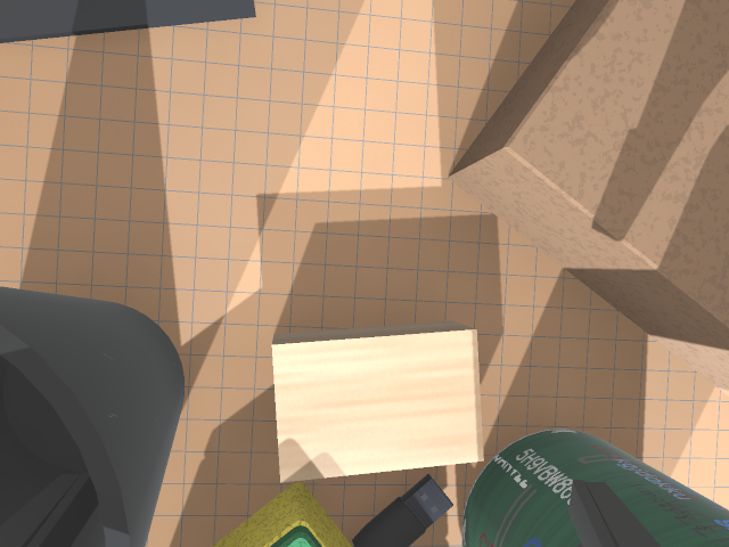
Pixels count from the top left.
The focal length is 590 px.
how far is the cup at [97, 399] from the point at [533, 137] in real life
=> 4.4 inches
Compute the depth of the cup at [97, 399] in camera coordinates.
=> The camera is 3.3 inches from the cup at [97, 399].
Calculate the distance from the plug at [406, 516] to the point at [564, 127].
=> Somewhere around 5.0 inches.
Work out how far the point at [506, 456] is from the point at [548, 473].
=> I'd say 0.9 inches.
Tell me if the plug at [406, 516] is farther away than the point at [564, 127].
=> yes
farther from camera: the block at [376, 399] than the point at [533, 137]?
=> yes
